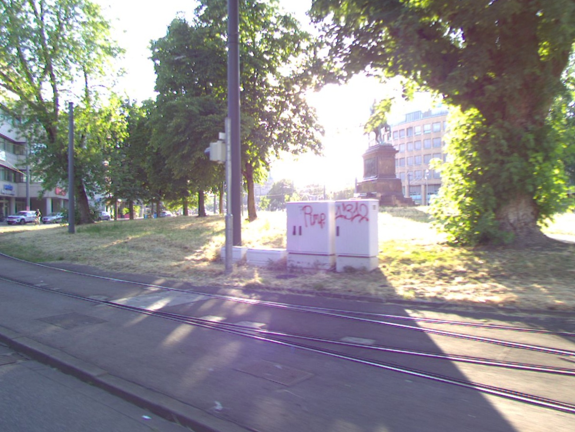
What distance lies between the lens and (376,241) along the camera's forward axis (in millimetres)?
9144

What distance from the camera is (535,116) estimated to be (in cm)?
960

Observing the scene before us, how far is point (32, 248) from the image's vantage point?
18.1 metres

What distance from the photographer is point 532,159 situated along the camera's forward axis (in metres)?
9.80

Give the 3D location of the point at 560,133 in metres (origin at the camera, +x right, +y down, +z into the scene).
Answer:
(5.72, -1.68, 9.73)

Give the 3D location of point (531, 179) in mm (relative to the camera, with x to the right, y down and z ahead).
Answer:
(5065, -739, 9667)

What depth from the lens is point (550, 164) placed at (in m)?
9.08

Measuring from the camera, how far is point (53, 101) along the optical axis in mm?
31119

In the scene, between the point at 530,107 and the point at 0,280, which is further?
the point at 0,280

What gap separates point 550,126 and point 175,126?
18.6 meters

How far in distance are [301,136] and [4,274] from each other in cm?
1834

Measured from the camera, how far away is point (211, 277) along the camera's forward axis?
388 inches

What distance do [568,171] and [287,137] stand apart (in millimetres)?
16948

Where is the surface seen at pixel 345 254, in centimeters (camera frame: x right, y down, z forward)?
(115, 74, 934)

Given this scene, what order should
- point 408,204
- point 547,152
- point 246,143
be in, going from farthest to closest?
point 408,204 > point 246,143 > point 547,152

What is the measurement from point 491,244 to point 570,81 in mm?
3383

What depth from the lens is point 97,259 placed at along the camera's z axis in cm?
1338

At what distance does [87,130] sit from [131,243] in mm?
17961

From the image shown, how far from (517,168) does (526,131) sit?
1076 millimetres

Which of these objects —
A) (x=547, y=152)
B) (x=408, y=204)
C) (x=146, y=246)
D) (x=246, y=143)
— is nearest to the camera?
(x=547, y=152)

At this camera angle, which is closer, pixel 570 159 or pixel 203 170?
pixel 570 159

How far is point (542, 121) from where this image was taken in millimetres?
9599

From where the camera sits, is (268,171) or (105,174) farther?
(105,174)
